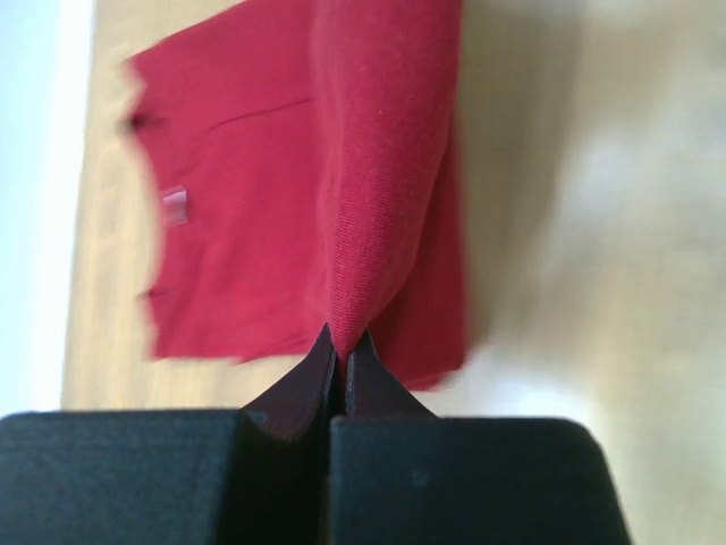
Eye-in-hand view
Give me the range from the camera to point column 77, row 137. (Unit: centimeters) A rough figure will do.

43 cm

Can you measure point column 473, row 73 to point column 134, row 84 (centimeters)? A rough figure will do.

31 cm

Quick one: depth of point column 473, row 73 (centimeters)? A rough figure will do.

24 cm

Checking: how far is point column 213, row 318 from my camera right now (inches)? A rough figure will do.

13 in

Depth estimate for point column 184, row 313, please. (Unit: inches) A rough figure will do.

14 in

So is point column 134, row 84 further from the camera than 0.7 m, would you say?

nope

